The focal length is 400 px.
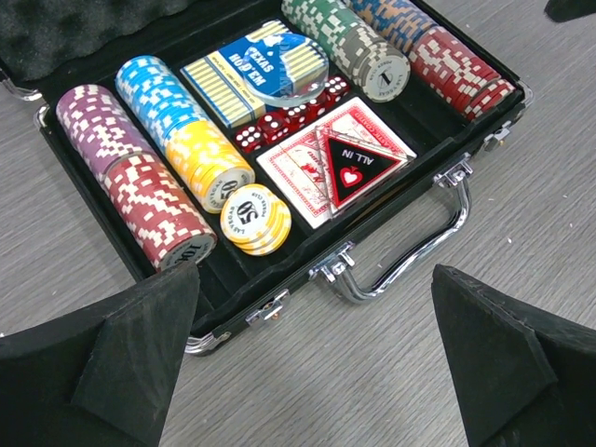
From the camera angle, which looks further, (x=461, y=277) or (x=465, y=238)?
(x=465, y=238)

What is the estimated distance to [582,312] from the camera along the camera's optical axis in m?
0.252

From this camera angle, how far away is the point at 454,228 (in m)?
0.269

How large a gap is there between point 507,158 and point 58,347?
12.36 inches

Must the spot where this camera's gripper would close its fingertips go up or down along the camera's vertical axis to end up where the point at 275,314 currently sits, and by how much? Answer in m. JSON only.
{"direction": "down", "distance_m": 0.032}

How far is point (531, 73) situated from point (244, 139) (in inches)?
10.08

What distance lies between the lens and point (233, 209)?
10.20 inches

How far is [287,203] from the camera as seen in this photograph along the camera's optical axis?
26.2cm

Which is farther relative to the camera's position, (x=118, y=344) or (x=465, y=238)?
(x=465, y=238)

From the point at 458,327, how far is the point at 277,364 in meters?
0.150

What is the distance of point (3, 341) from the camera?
0.081 meters

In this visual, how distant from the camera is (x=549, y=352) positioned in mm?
71

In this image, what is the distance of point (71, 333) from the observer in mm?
84

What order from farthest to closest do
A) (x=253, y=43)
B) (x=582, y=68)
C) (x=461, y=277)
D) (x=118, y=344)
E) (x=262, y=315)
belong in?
(x=582, y=68)
(x=253, y=43)
(x=262, y=315)
(x=461, y=277)
(x=118, y=344)

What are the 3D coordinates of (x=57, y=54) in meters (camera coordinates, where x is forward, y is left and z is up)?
(0.282, 0.164, 0.115)

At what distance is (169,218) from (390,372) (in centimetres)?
16.0

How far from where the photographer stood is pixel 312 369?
243 mm

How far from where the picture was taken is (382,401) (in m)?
0.234

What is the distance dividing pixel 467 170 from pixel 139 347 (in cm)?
22.7

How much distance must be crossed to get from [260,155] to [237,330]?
0.118m

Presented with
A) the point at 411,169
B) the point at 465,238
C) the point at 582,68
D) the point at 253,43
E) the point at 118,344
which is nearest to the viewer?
the point at 118,344

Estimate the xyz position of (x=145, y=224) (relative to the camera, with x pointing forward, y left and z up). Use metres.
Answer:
(0.234, 0.086, -0.001)

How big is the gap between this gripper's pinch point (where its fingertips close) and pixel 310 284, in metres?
0.117

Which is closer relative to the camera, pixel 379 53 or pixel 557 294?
pixel 557 294

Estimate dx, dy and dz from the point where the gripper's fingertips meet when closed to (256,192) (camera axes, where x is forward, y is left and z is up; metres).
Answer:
(0.109, 0.031, 0.038)

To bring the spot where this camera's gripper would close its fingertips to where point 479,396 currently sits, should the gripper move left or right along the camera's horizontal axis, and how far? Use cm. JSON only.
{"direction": "right", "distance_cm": 4.3}

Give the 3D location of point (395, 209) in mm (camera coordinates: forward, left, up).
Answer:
(258, -63, 9)
